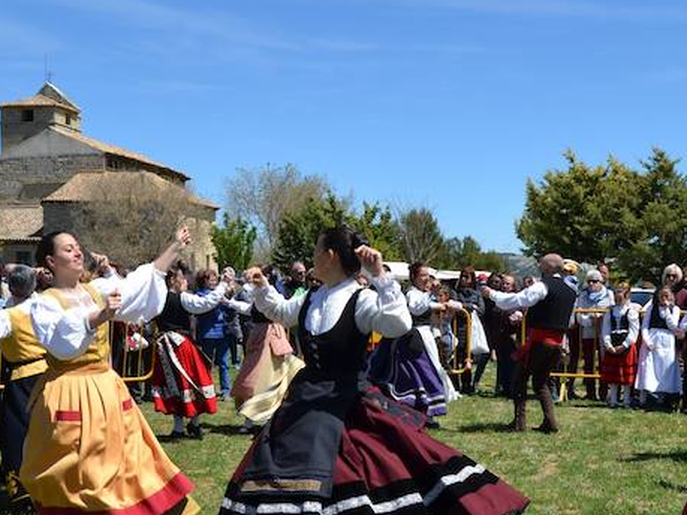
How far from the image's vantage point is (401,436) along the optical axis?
16.8ft

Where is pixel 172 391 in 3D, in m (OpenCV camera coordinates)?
(-1.81, 1.43, 10.91)

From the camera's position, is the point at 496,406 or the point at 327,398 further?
the point at 496,406

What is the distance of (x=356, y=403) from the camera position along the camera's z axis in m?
5.24

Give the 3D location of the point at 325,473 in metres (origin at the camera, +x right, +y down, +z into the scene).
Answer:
(-0.09, 1.04, 4.90)

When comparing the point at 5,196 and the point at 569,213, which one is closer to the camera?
the point at 569,213

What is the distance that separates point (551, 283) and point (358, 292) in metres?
6.36

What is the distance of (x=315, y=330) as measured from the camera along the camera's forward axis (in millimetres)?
5356

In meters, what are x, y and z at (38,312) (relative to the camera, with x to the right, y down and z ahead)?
(-1.73, 0.31, 5.85)

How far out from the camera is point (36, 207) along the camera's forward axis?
248 ft

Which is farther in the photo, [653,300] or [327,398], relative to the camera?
[653,300]

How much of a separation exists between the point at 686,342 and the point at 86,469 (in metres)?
10.5

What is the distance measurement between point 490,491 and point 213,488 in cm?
407

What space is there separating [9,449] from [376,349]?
4380 mm

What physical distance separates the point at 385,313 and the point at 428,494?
3.04ft

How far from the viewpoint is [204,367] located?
11064 mm

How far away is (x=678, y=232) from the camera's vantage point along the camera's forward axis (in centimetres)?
4100

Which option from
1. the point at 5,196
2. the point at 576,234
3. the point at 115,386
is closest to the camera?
the point at 115,386

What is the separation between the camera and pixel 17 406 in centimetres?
732

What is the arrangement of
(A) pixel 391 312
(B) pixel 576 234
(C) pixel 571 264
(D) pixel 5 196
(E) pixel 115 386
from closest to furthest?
(A) pixel 391 312 < (E) pixel 115 386 < (C) pixel 571 264 < (B) pixel 576 234 < (D) pixel 5 196

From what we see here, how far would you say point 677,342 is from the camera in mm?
14160

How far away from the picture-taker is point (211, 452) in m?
10.3

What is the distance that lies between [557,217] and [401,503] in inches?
1603
